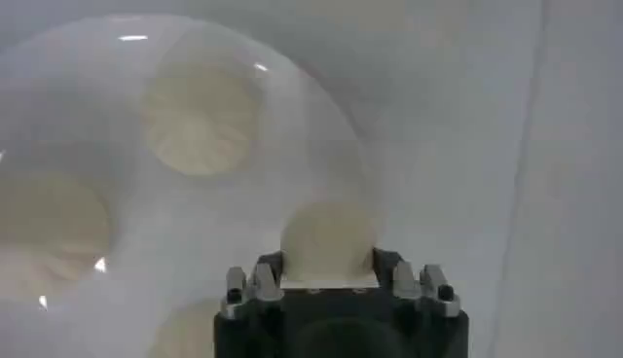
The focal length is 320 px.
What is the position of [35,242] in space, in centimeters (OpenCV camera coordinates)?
(-18.7, 4.0, 21.0)

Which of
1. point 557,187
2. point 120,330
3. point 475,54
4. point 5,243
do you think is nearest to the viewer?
point 5,243

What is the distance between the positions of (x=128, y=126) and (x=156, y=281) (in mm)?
117

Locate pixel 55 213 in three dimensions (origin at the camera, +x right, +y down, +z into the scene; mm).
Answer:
(-176, 20, 214)

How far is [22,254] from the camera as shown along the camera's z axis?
20.8 cm

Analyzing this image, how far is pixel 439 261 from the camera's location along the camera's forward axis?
1.102 feet

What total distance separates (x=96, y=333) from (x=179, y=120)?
168 mm

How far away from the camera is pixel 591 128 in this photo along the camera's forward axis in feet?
1.300

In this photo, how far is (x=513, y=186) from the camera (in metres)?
0.365

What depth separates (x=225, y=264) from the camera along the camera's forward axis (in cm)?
25.8

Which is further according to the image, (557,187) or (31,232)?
(557,187)

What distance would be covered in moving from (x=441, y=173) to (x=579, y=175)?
0.703ft

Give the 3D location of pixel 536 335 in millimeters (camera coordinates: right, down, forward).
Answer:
(275, 186, 385)

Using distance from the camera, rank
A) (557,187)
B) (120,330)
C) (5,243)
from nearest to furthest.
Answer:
(5,243)
(120,330)
(557,187)

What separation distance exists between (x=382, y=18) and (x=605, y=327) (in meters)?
0.499

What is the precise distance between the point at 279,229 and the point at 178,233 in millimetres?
80

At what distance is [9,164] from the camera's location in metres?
0.201

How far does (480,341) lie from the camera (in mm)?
365

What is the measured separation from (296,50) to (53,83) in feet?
0.573

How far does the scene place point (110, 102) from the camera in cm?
21.8

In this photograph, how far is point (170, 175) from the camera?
0.784 feet

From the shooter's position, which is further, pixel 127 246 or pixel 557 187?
pixel 557 187

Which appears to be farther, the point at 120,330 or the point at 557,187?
the point at 557,187
